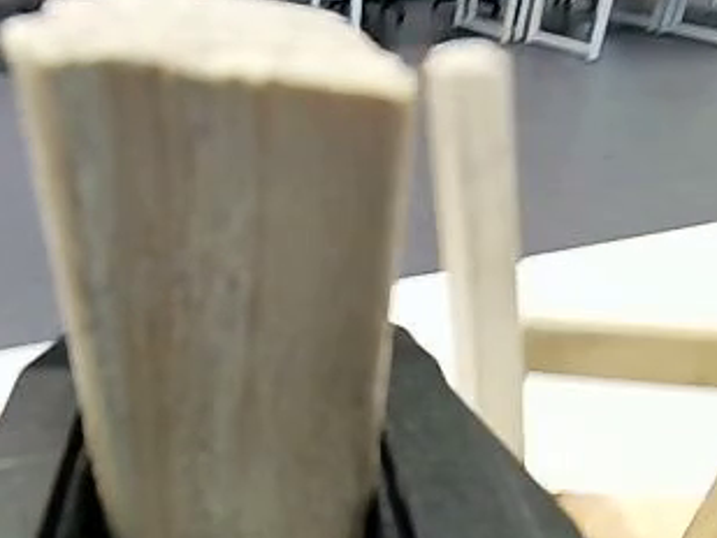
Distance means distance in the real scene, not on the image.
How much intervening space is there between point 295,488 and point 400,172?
2.8cm

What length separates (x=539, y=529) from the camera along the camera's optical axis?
0.06 metres

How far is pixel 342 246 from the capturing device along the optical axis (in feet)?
0.17

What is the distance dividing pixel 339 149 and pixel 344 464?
0.03 meters

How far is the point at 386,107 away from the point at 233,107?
11 millimetres

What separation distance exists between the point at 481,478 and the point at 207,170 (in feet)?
0.11

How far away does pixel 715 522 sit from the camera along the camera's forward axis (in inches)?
11.86

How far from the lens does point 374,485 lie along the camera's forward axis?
0.06 metres

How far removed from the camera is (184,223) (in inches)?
2.02

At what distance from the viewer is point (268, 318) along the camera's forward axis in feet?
0.18

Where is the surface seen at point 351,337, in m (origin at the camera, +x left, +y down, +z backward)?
(0.001, 0.005, -0.055)

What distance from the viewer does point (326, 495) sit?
0.193 ft

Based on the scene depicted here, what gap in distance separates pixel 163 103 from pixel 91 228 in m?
0.01

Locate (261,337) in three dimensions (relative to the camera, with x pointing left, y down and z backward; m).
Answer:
(0.008, 0.005, -0.054)

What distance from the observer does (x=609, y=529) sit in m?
0.34

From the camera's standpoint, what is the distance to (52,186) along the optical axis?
5.0cm

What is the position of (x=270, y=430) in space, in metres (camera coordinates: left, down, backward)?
(0.007, 0.013, -0.056)
